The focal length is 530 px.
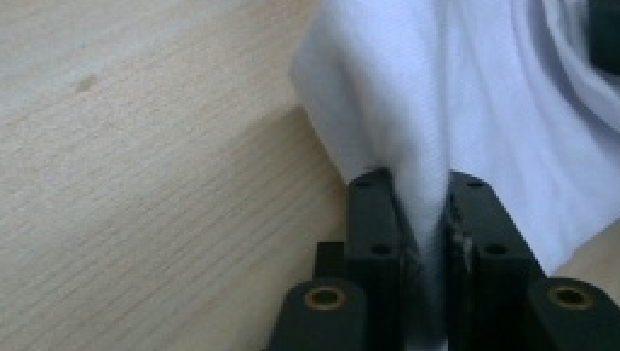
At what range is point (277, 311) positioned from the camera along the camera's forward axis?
119mm

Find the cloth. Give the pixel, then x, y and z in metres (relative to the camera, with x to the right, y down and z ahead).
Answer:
[488, 93], at (0.046, -0.021, 0.131)

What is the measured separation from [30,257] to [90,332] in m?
0.018

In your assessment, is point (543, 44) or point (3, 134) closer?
point (3, 134)

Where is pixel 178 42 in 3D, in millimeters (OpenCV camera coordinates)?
(-30, -31, 127)

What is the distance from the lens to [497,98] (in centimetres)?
13.3

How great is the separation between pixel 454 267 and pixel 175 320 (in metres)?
0.059

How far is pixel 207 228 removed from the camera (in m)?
0.118

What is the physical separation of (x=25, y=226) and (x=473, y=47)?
107 millimetres

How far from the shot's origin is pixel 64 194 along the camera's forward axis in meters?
0.109

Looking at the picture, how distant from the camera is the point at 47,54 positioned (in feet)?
0.376

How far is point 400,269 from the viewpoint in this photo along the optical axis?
0.077 meters

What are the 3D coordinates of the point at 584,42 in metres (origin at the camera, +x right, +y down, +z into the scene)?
(0.078, -0.038, 0.140)

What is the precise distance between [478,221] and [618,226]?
5.04 inches

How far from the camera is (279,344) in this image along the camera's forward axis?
0.061m

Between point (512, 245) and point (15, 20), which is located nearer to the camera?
point (512, 245)

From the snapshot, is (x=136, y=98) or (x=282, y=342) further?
(x=136, y=98)

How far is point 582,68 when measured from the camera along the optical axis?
133 mm
